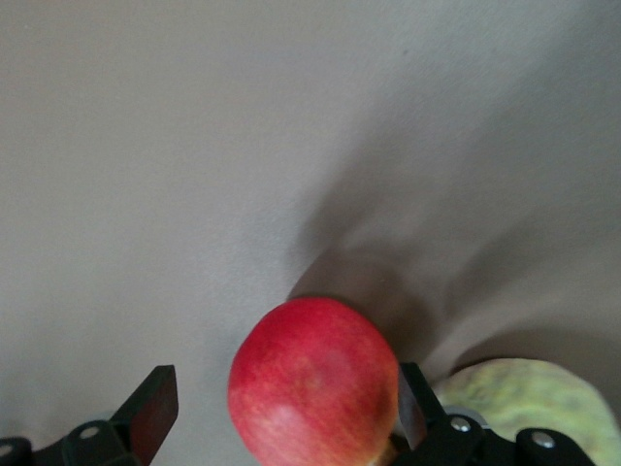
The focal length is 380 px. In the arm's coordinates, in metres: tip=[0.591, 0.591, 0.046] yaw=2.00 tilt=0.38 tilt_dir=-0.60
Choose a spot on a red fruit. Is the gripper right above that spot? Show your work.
Red fruit: at (312, 383)
Where the gripper would land: (288, 371)
Gap right in the image ≈ 0.016 m
Gap up in the image ≈ 0.009 m (measured in the arm's xy plane; from this camera angle, the point appears below the landing spot)
Image right, in the arm's axes = (cos(yaw), sin(yaw)) = (cos(2.00), sin(2.00)) = (-0.416, 0.909)
Image up, in the arm's axes = (-sin(yaw), cos(yaw)) = (-0.909, -0.416)
Move = gap right · image right + gap up · image up = 0.016 · (-0.416, 0.909) + 0.009 · (-0.909, -0.416) = (-0.015, 0.011) m
New position = tip + move = (0.591, 0.591) + (-0.015, 0.011) = (0.576, 0.602) m
Distance to move = √((-0.015)² + 0.011²) = 0.019 m
Lined up (within 0.02 m)? 0.019 < 0.02, so yes
